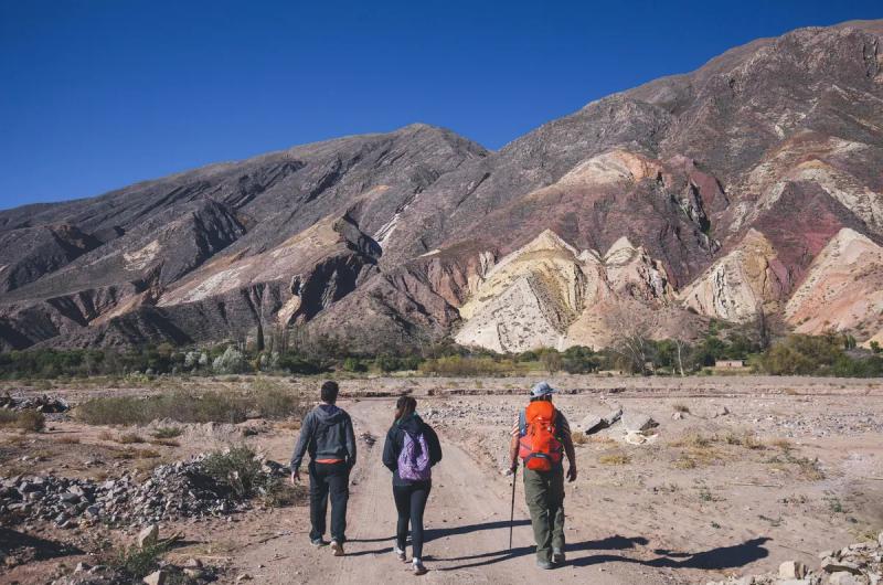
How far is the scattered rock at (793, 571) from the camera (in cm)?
568.9
